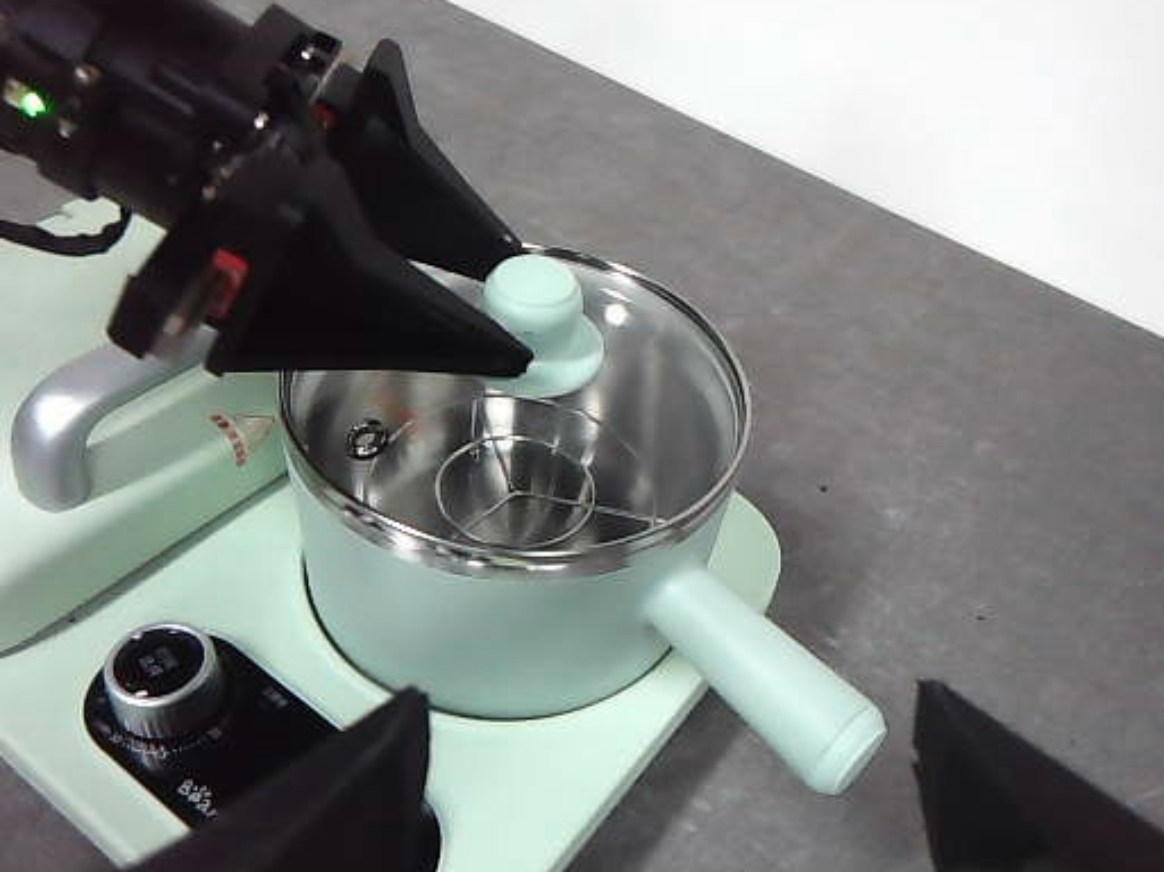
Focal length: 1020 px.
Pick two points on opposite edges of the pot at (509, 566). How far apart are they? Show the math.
Actual size ≈ 14.4 cm
Edges: (344, 651), (731, 495)
Size in pixels = √((731 - 344)² + (651 - 495)²) = 417 px
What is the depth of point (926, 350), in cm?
64.0
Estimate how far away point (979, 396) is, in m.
0.616
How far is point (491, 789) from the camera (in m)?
0.337
